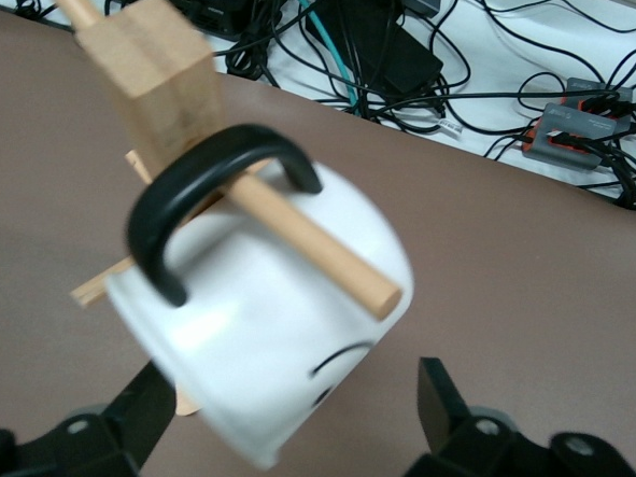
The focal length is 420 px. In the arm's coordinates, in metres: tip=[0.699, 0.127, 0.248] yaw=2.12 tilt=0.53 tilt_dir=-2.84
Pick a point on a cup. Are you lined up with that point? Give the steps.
Cup: at (278, 359)
Going straight down, the gripper lands at: (296, 380)
Offset right in the image ≈ -0.008 m
Offset up in the image ≈ 0.004 m
Image right, in the arm's axes = (cos(yaw), sin(yaw)) = (cos(2.12), sin(2.12)) = (-0.522, 0.853)
Image up, in the arm's axes = (-sin(yaw), cos(yaw)) = (-0.853, -0.522)
Move = offset right * image right + offset up * image up = -0.008 * (-0.522, 0.853) + 0.004 * (-0.853, -0.522) = (0.001, -0.009) m
New position = tip + move = (0.699, 0.127) + (0.001, -0.009) = (0.700, 0.118) m
Length of the move = sqrt(0.001^2 + (-0.009)^2) = 0.009 m
Lined up (within 0.02 m)? 0.009 < 0.02, so yes
